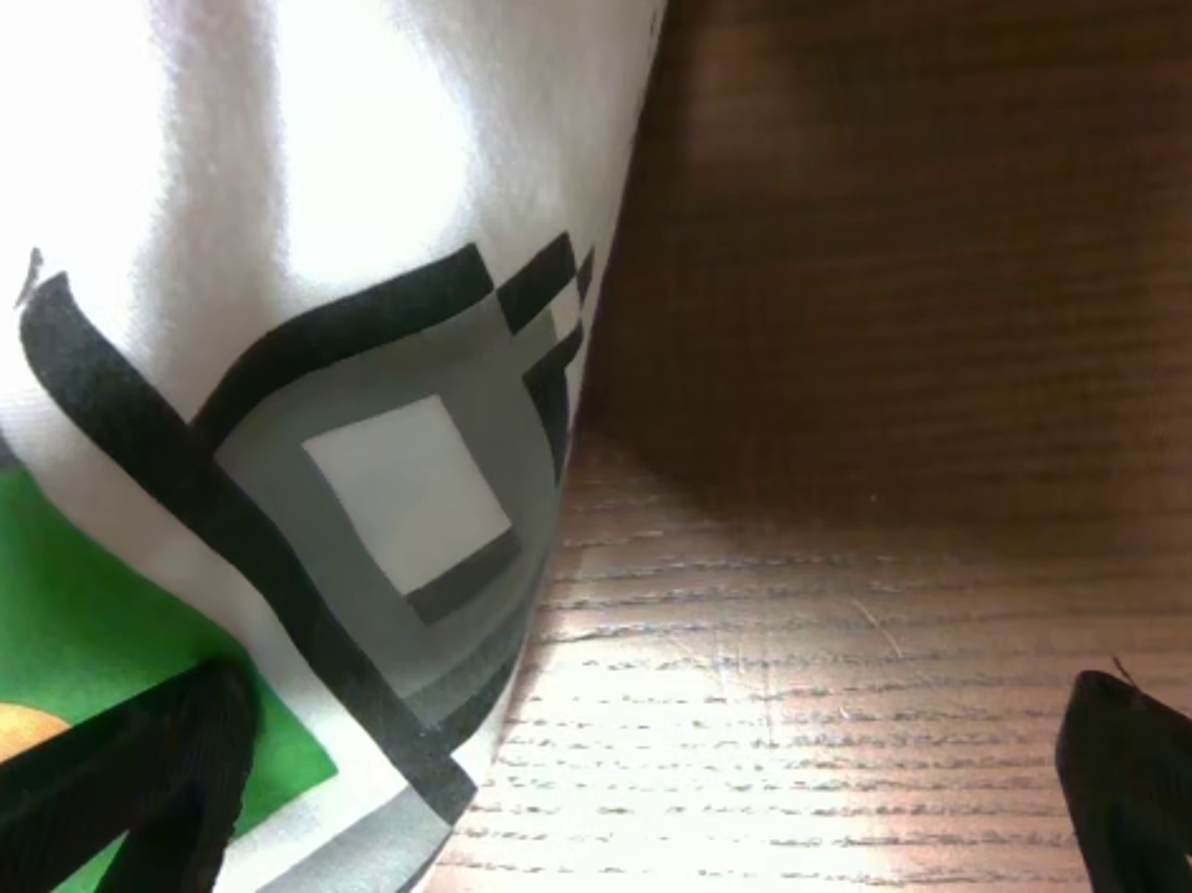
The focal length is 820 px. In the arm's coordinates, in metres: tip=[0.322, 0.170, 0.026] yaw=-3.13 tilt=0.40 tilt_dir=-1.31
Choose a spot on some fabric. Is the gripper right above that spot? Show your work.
Fabric: pixel (239, 198)
Where the gripper would land: (680, 641)
Gap right in the picture ≈ -0.036 m
Gap up in the picture ≈ 0.056 m
Picture right, in the arm's axes = (cos(yaw), sin(yaw)) = (cos(-3.13), sin(-3.13)) = (-1.000, -0.012)
Picture up, in the arm's axes = (-sin(yaw), cos(yaw)) = (0.012, -1.000)
Move = gap right · picture right + gap up · picture up = -0.036 · (-1.000, -0.012) + 0.056 · (0.012, -1.000) = (0.037, -0.056) m
Target = tip + move = (0.322, 0.170) + (0.037, -0.056) = (0.359, 0.114) m
Distance to move = √(0.037² + (-0.056)²) = 0.067 m
Lined up (within 0.02 m)? 0.067 ≥ 0.02, so no
